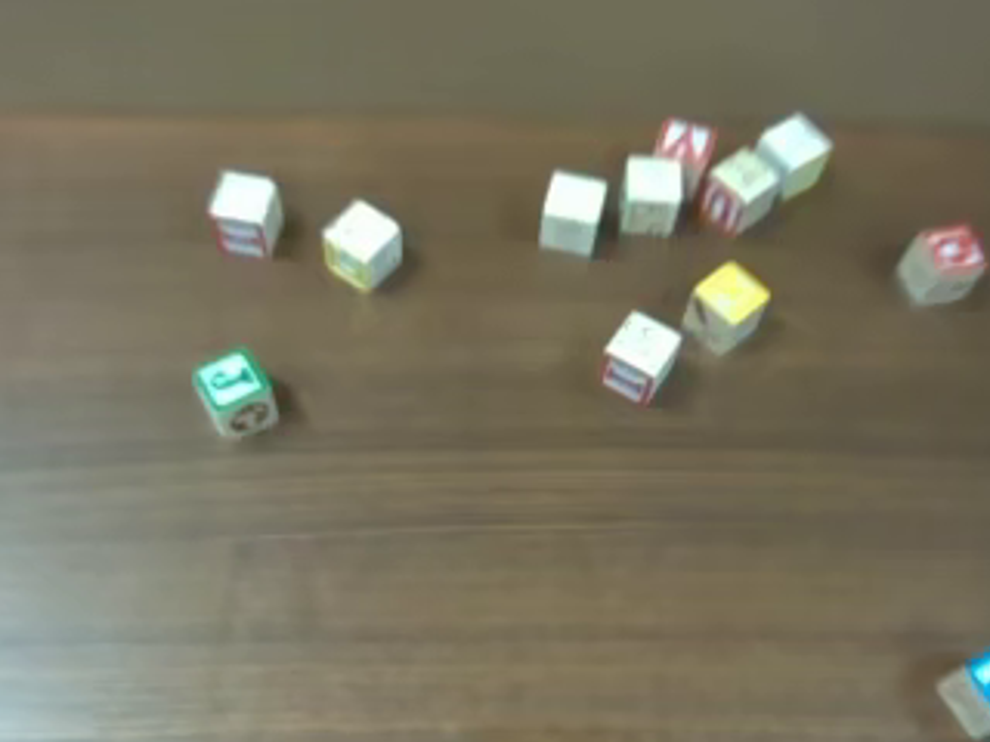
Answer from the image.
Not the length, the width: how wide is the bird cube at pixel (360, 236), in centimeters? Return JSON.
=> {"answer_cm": 4.1}
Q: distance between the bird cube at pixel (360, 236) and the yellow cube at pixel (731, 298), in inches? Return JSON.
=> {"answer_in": 7.7}
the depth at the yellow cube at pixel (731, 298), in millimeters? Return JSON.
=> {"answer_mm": 519}
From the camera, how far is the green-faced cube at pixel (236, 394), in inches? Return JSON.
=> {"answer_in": 19.0}
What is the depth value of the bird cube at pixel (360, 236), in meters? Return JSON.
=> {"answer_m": 0.529}
